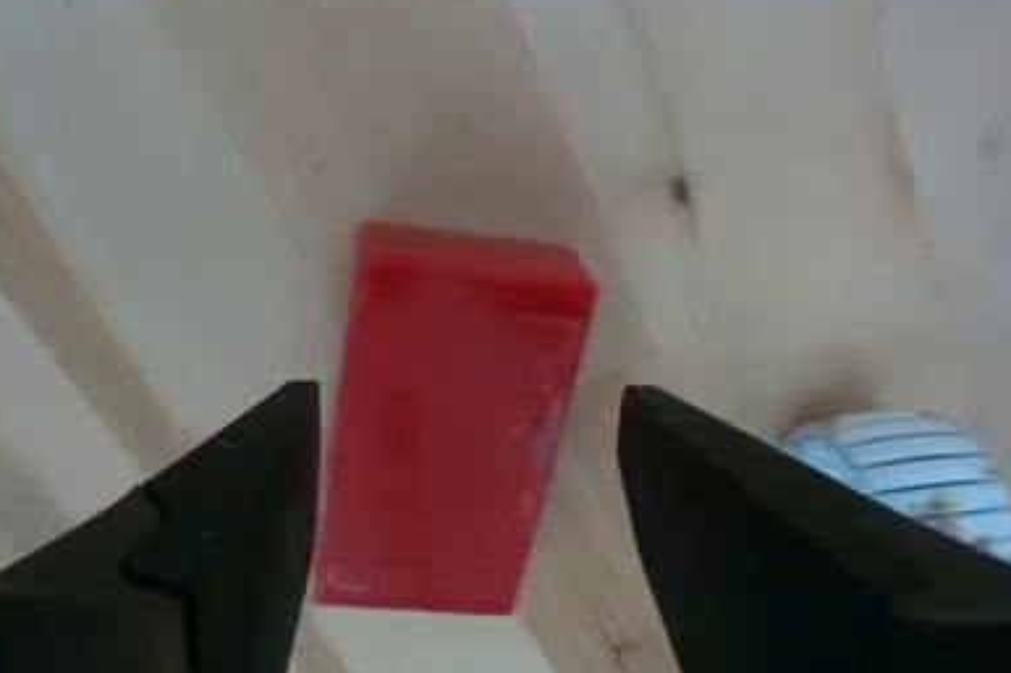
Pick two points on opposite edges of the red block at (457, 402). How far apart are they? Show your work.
True size ~ 6.2 cm
Endpoints: (431, 610), (480, 233)
Size in the image = sqrt((480 - 431)**2 + (610 - 233)**2) = 380 px
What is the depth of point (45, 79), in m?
0.120
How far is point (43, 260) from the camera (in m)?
0.130
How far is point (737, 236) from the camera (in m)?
0.134
